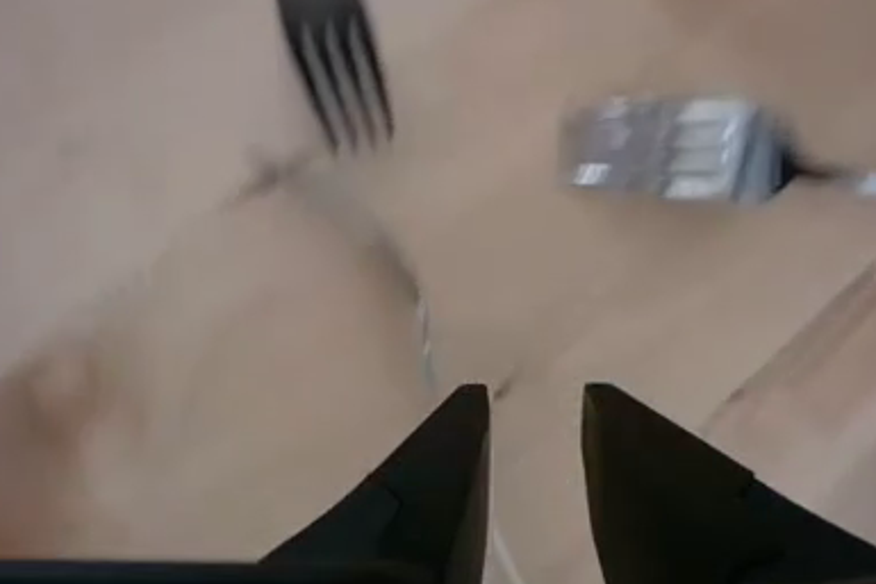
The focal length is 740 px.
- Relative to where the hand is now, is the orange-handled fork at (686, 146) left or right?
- Right.
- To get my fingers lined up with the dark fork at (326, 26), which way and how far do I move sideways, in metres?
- 0.049 m left.
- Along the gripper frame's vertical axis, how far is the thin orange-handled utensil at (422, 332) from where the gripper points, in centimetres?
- 3.1 cm down.
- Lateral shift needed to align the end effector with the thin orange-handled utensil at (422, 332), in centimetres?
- 2.2 cm left.
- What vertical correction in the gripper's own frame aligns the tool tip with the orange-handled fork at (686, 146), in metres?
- 0.022 m up.
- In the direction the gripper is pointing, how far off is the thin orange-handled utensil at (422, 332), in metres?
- 0.100 m.
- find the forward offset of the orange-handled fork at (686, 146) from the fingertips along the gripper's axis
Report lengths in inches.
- 4.3 in.
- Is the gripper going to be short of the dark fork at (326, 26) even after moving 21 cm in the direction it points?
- No.
